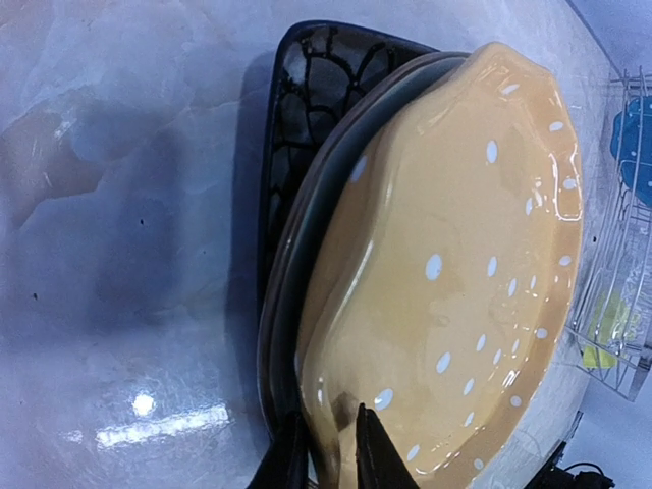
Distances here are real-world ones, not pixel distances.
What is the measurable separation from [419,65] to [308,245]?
0.058 m

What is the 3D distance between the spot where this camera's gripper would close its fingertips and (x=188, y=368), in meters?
0.051

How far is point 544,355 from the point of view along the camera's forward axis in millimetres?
182

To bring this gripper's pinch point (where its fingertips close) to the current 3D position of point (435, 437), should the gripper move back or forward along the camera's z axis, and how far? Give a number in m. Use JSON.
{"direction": "forward", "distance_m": 0.043}

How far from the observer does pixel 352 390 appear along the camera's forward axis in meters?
0.094

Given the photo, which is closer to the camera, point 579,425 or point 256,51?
point 256,51

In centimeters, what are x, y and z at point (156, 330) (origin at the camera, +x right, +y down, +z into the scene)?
(-5.4, 2.7, 10.2)

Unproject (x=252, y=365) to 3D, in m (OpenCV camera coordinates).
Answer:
(-0.027, 0.044, 0.124)

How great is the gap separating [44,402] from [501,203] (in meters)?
0.177

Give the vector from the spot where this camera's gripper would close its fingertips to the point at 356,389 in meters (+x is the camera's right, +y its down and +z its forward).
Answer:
(0.007, -0.010, 0.001)

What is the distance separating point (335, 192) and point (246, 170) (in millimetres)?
43

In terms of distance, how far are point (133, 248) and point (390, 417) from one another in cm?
9.8

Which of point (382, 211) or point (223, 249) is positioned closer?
point (382, 211)

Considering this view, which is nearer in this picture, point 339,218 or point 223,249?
point 339,218

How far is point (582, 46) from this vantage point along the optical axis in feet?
0.895

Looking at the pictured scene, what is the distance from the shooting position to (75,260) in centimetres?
8.5

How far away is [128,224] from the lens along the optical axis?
93 mm

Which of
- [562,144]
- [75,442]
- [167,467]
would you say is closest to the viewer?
[75,442]

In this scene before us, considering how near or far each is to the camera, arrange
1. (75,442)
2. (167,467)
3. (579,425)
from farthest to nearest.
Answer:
1. (579,425)
2. (167,467)
3. (75,442)

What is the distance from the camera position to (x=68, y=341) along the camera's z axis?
8.6cm

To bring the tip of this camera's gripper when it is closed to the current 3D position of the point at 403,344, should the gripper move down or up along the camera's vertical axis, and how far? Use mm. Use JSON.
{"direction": "up", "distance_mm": 20}

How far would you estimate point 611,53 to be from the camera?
14.22 inches

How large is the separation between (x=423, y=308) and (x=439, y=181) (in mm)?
39

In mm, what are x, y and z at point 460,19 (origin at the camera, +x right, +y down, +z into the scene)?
(71, -119, 156)

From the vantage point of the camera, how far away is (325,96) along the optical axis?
9.7 cm

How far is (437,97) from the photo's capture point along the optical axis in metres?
0.074

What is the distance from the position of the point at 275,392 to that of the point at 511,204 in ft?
0.371
